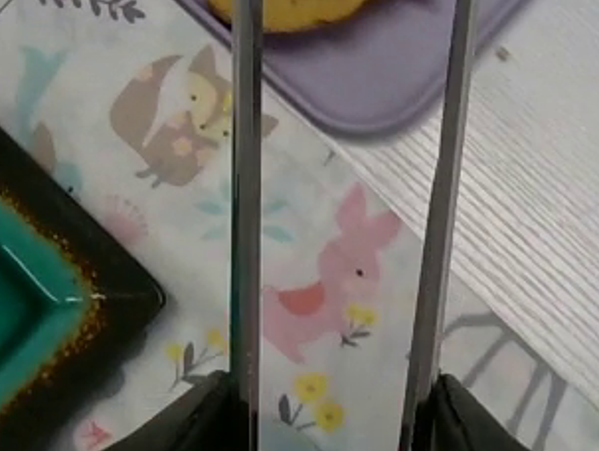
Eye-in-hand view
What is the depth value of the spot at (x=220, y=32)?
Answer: About 35.0 cm from the camera.
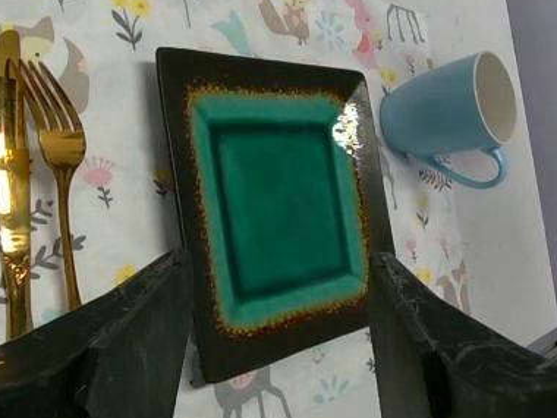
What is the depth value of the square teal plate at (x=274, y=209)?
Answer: About 41.7 cm from the camera.
